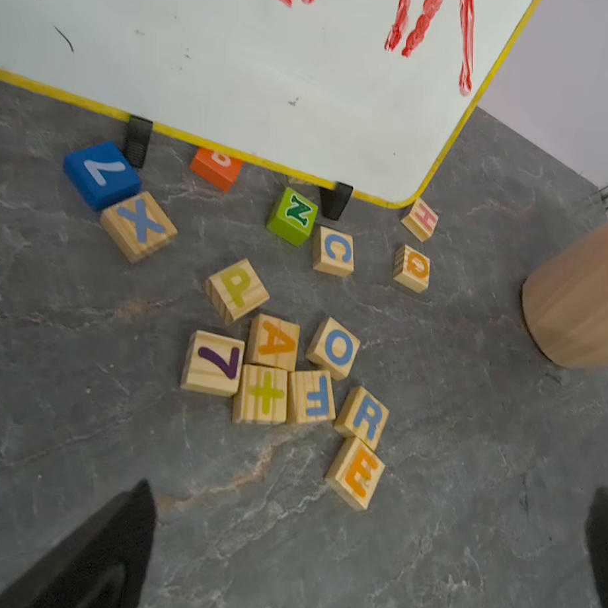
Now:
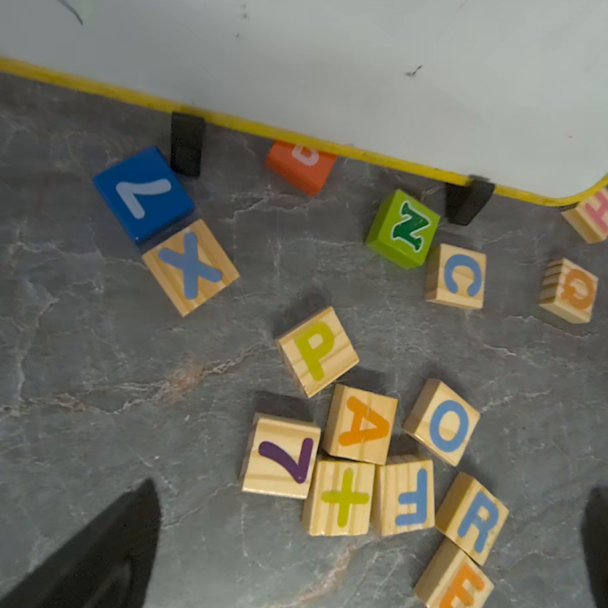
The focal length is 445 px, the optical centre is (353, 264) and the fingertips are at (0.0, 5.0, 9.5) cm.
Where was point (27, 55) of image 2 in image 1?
[21, 71]
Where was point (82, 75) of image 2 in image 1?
[61, 87]
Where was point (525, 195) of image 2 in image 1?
[374, 198]
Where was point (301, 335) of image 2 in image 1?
[225, 275]
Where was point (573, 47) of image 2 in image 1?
[385, 94]
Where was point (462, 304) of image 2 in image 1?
[339, 268]
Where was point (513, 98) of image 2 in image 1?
[356, 125]
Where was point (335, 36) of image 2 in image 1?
[244, 75]
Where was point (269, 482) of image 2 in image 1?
[207, 377]
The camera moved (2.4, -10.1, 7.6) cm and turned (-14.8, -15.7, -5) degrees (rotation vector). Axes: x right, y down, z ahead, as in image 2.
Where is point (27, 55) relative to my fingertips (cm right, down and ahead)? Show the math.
In image 1: (21, 71)
Lens distortion: small
With the camera's turn undone = (21, 71) rotated by (14.8, 15.7, 5) degrees = (169, -66)
Shift in x = 169 - 27 = 142 px
Pixels from centre = 169 - 353 = -184 px
Depth = (focal length * move right - pixels from centre * move ahead) / shift = (445 * 2.4 - (-184) * 7.6) / 142 = (1068 - (-1398.4)) / 142 = 2466.4 / 142 = 17.4 cm
Right of the camera ~ -12.8 cm
Down from the camera ~ -7.7 cm
From the fingertips = (right, down, depth) - fingertips = (-12.8, -7.7, 17.4) - (0.0, 5.0, 9.5) = (-12.8, -12.7, 7.9) cm
Would the fingertips close on that exact spot? no
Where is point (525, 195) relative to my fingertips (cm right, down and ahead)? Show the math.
In image 1: (374, 198)
Lens distortion: small
With the camera's turn undone = (374, 198) rotated by (14.8, 15.7, 5) degrees = (521, 73)
Shift in y = 73 - 195 = -122 px
Pixels from centre = 73 - 264 = -191 px
Depth = (focal length * move down - pixels from centre * move ahead) / shift = (445 * (-10.1) - (-191) * 7.6) / (-122) = (-4494.5 - (-1451.6)) / (-122) = -3042.9 / (-122) = 24.9 cm
Right of the camera ~ 9.6 cm
Down from the camera ~ -3.6 cm
From the fingertips = (right, down, depth) - fingertips = (9.6, -3.6, 24.9) - (0.0, 5.0, 9.5) = (9.6, -8.6, 15.4) cm
Would the fingertips close on that exact spot? no
